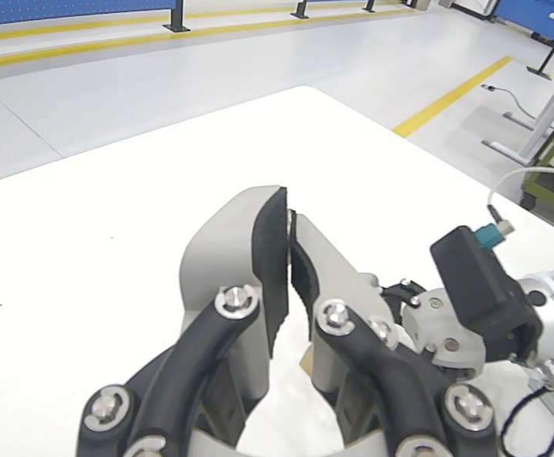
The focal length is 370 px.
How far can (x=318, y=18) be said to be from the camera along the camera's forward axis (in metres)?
3.318

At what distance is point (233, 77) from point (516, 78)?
10.025ft

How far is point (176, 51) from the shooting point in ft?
7.094

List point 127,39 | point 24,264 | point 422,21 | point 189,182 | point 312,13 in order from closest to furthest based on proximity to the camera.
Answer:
point 24,264, point 189,182, point 127,39, point 312,13, point 422,21

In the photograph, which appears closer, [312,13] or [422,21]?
[312,13]

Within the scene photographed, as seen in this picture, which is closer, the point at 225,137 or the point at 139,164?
the point at 139,164

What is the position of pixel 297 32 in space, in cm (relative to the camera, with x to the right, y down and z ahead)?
(16.3, -159.4, 292.5)

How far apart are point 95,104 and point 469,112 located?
243.8 cm

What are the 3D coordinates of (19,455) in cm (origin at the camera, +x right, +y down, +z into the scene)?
(-18.0, 15.9, 25.6)

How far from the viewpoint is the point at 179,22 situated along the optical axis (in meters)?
2.444

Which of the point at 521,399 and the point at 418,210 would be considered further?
the point at 418,210

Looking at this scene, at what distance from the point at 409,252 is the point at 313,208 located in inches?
5.77

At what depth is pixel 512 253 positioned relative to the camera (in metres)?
0.537

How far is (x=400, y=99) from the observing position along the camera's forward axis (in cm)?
246.1

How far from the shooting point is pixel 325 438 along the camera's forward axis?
0.308 m

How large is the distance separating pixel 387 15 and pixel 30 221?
4578mm

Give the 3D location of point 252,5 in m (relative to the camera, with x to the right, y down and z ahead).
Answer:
(-0.208, -1.825, 2.949)

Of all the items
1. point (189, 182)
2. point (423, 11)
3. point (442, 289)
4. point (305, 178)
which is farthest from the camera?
point (423, 11)

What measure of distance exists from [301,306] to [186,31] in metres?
2.505

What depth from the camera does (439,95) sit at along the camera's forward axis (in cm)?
267.9

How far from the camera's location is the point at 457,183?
645mm

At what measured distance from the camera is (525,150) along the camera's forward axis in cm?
214.5

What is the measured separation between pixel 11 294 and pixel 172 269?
0.144 meters
